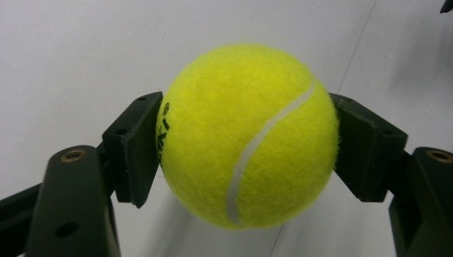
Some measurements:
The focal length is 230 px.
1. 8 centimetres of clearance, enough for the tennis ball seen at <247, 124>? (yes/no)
yes
